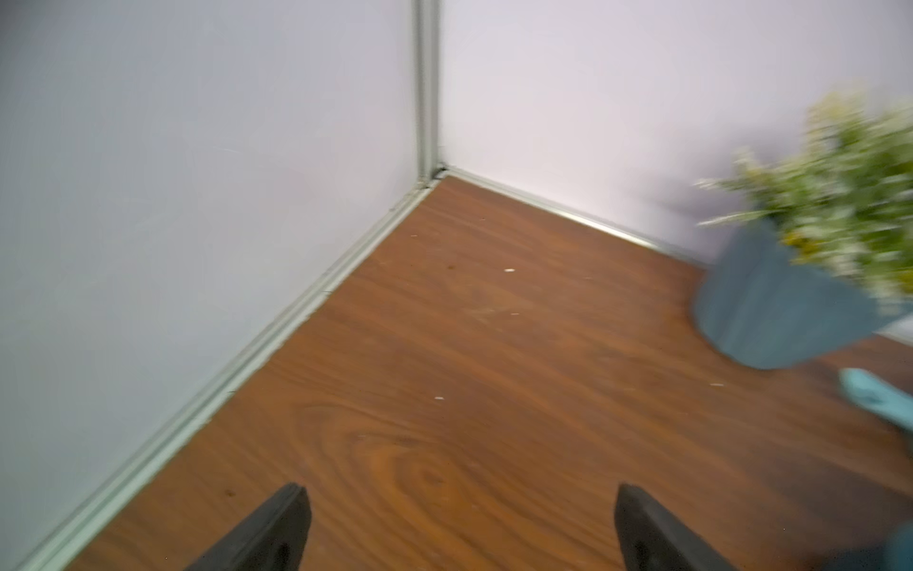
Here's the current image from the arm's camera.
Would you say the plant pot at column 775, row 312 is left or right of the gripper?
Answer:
Right
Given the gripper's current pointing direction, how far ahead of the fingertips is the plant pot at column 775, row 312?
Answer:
177 millimeters
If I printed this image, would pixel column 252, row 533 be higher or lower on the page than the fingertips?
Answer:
Lower
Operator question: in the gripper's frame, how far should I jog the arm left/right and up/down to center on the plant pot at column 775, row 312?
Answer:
Right 271 millimeters, down 41 millimeters
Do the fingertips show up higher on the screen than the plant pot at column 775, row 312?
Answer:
No
